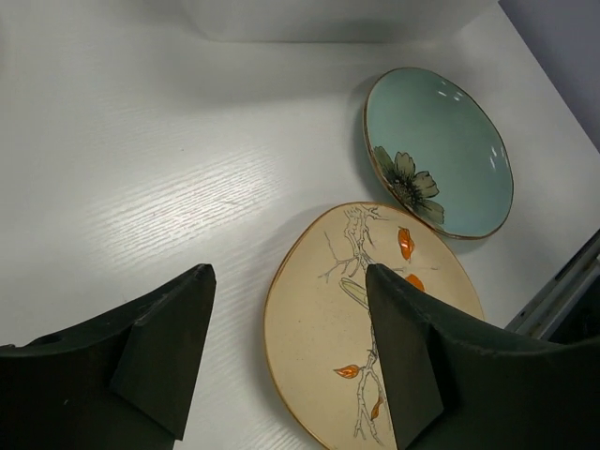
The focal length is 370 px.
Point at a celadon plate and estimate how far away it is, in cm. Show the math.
Position in the image: (436, 149)
Edges: (373, 87), (505, 219)
Span in the image = sqrt((505 - 373)**2 + (219 - 87)**2) = 187 px
Physical span ~ 19.2 cm
Distance from the camera = focal length * physical span / span in the image = 370 * 19.2 / 187 = 38.0 cm
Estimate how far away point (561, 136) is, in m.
0.523
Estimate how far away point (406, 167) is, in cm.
36.7
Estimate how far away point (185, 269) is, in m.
0.256
